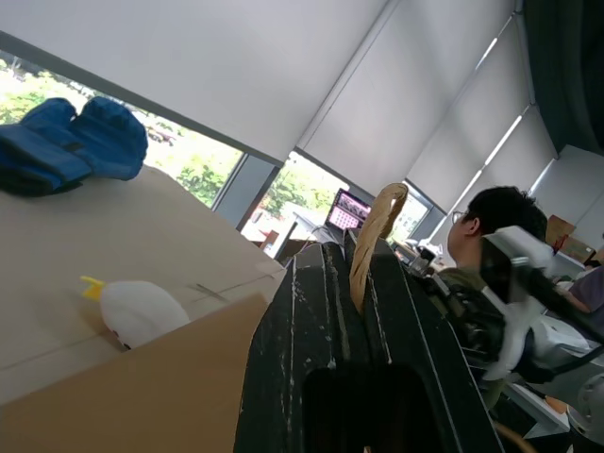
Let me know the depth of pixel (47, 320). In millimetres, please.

310 mm.

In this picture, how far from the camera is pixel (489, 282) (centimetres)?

26.7 cm.

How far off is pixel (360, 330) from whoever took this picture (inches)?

2.4 in.

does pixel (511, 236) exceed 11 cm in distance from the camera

Yep.

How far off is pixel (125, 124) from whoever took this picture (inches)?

24.4 in.

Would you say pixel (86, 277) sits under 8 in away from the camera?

Nope.

